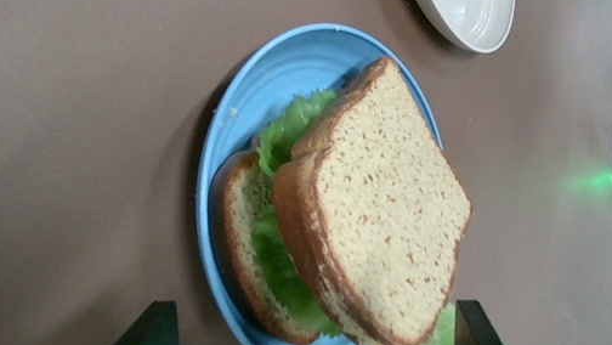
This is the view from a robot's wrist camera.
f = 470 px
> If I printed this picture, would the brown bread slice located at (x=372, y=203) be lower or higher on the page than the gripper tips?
higher
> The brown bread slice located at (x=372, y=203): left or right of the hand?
right
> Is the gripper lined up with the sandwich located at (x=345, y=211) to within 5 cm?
yep
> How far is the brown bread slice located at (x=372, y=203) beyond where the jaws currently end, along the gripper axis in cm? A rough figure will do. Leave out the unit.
6
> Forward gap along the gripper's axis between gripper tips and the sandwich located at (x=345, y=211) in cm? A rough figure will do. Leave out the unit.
4
